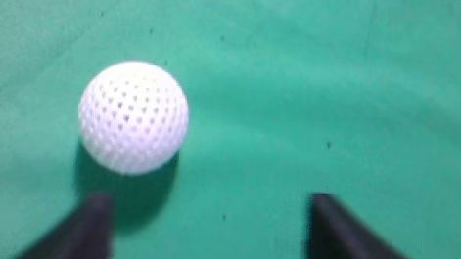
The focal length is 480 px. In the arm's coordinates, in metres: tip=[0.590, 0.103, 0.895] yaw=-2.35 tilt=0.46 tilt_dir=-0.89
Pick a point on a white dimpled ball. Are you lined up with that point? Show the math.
White dimpled ball: pixel (132, 111)
Spot straight below the gripper: (198, 197)
Offset right in the image ~ -0.024 m
Offset up in the image ~ 0.031 m
Image right, in the arm's axes = (cos(yaw), sin(yaw)) = (cos(-2.35), sin(-2.35)) = (-0.703, -0.711)
Image up, in the arm's axes = (-sin(yaw), cos(yaw)) = (0.711, -0.703)
Move = offset right * image right + offset up * image up = -0.024 * (-0.703, -0.711) + 0.031 * (0.711, -0.703) = (0.039, -0.005) m
New position = tip + move = (0.590, 0.103) + (0.039, -0.005) = (0.629, 0.098) m
Length of the move = sqrt(0.039**2 + (-0.005)**2) = 0.039 m
Lined up (within 0.02 m)? 0.039 >= 0.02, so no
